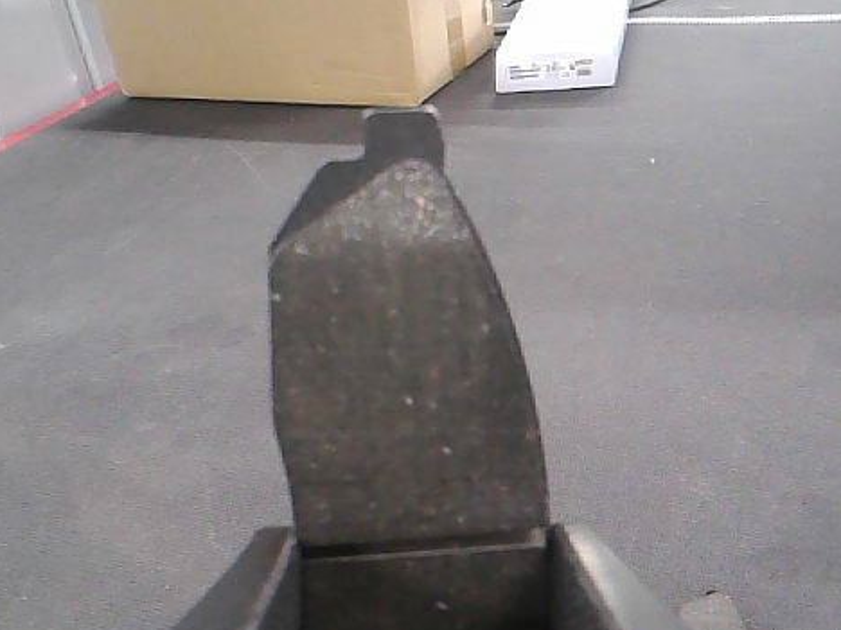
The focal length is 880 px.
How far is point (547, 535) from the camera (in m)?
0.12
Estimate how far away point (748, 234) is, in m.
0.70
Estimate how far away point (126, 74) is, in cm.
120.6
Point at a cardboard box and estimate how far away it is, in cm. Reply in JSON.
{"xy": [290, 29], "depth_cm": 105.8}
